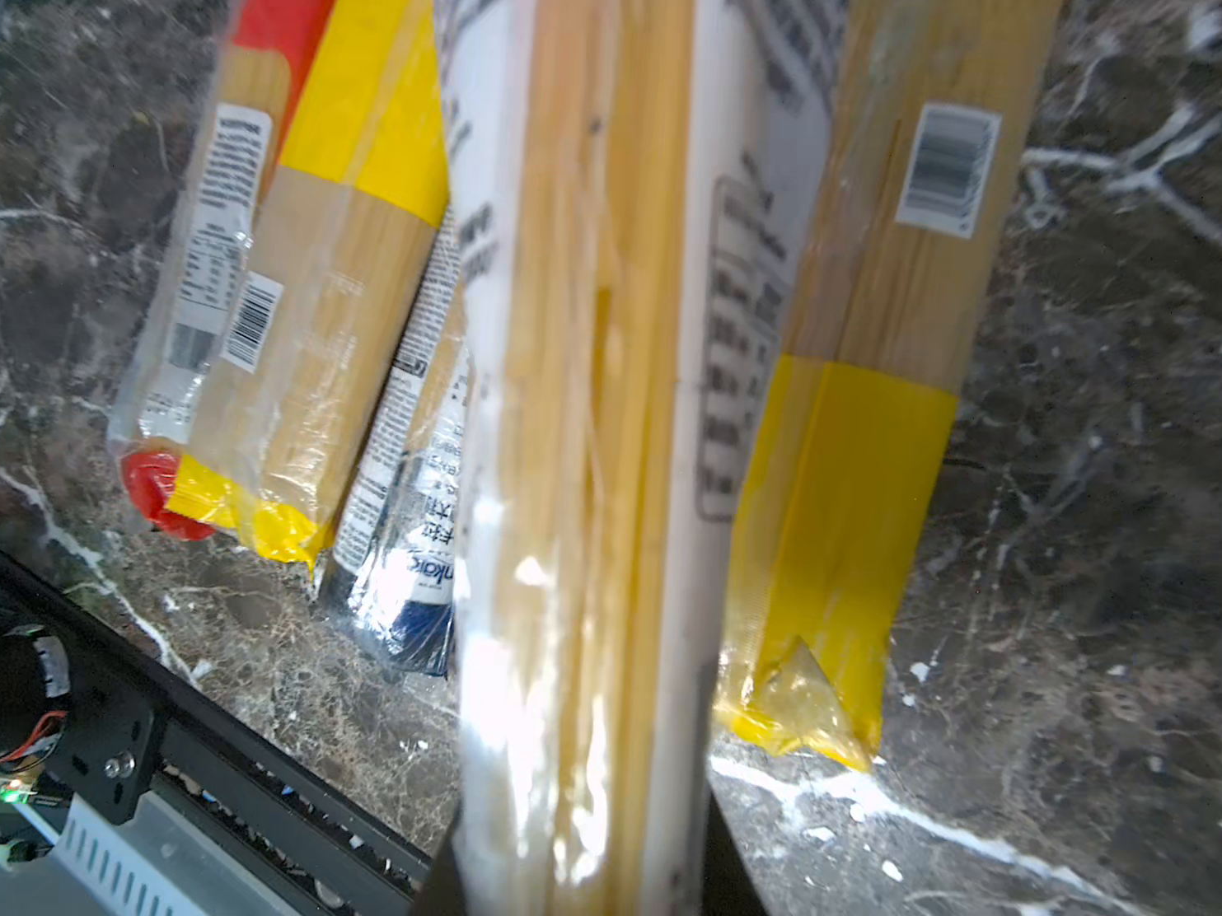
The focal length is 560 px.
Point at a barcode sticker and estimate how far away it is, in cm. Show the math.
Location: (957, 135)
Opposite edges: (933, 230), (964, 106)
Apparent span = √((964 − 933)² + (230 − 106)²) = 128 px
Physical span ≈ 3.9 cm
Depth = focal length × physical span ÷ apparent span = 560 × 3.9 ÷ 128 = 17.1 cm
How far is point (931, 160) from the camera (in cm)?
18.3
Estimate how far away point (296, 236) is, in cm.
23.8
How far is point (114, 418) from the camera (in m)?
0.286
